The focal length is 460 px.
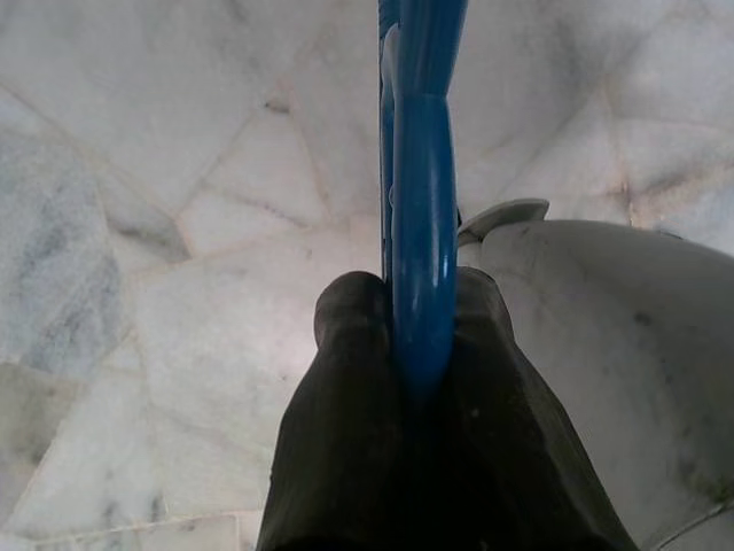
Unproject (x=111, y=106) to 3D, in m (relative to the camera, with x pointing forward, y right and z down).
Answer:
(0.593, -0.333, -0.230)

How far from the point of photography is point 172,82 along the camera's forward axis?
574 mm

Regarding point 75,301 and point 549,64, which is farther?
point 75,301

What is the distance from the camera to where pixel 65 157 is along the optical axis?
2.002 ft

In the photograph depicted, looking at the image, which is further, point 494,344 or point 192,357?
point 192,357

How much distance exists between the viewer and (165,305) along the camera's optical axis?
0.65m

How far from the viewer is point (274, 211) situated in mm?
613

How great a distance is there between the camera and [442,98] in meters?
0.07

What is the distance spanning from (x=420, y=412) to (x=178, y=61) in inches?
24.76

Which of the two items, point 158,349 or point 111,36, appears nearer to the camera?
point 111,36

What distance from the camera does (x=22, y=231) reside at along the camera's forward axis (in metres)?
0.63

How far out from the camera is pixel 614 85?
555 millimetres

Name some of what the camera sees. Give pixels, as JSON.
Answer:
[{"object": "blue hanger", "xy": [423, 207]}]

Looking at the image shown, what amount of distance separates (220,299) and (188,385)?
0.14 meters

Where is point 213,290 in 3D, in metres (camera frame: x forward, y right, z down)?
(0.639, -0.213, 0.013)

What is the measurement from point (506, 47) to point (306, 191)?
0.30 meters

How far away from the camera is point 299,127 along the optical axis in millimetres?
584

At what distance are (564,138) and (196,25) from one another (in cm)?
47.6
